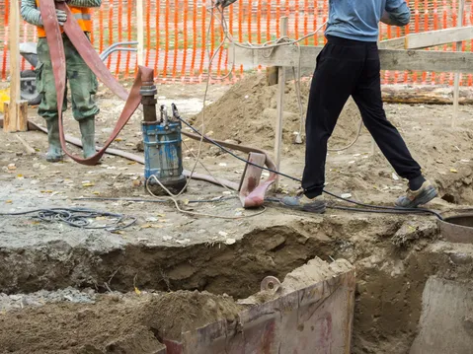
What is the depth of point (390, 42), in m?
14.137
